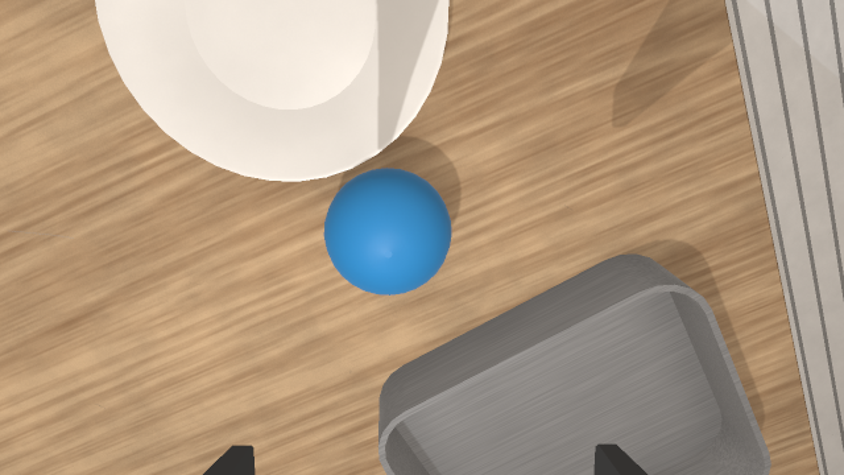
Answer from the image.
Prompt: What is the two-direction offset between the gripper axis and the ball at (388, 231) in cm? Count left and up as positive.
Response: +1.8, +4.3

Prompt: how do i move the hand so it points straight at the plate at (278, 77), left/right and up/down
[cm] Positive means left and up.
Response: +8.4, +12.6

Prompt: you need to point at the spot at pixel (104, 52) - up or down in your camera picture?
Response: up

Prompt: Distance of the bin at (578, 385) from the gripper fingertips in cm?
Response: 27.7

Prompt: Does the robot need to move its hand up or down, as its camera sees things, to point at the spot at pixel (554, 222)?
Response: up

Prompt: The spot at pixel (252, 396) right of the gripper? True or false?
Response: False

